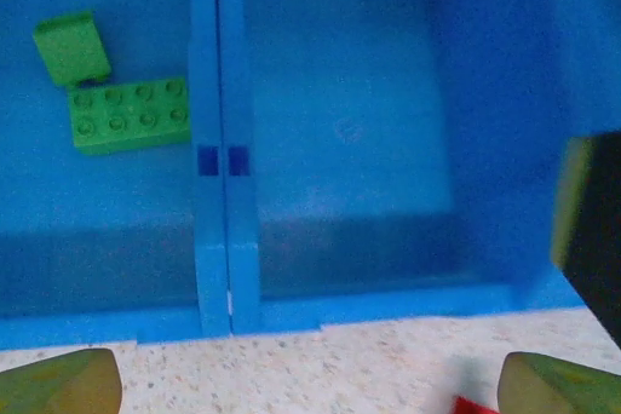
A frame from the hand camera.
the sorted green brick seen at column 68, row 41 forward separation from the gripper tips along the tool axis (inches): 7
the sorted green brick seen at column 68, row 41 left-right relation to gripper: left
